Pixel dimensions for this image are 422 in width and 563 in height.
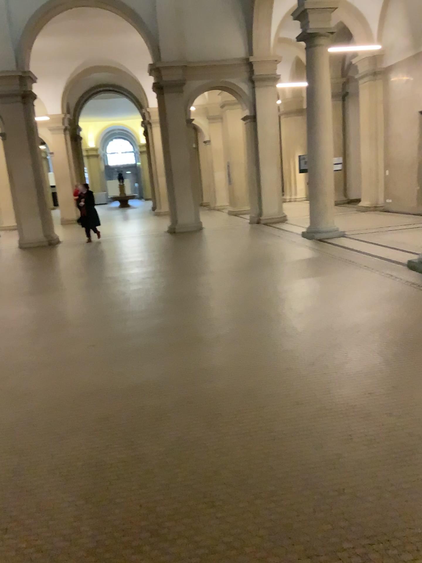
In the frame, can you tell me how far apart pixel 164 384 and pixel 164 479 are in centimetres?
118

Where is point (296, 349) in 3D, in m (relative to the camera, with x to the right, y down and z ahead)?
(0.76, 0.65, 4.11)

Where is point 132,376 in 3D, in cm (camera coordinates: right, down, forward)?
(-64, 82, 383)

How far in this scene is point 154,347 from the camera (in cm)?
441

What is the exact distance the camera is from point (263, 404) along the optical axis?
319 cm

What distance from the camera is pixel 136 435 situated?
2.92 m

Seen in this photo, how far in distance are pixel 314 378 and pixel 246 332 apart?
1.21 metres

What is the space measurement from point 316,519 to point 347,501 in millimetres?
191

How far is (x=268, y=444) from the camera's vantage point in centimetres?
271

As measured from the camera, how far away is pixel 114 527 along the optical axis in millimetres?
2154

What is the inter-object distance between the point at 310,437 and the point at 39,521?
1.50 meters

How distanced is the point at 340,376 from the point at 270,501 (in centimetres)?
150

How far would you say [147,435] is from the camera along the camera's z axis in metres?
2.91

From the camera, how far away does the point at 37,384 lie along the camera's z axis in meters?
3.81

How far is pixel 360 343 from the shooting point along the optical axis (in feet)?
13.6

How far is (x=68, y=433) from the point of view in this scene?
119 inches

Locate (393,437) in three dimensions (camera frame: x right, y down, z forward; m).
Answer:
(1.05, 0.93, 2.68)
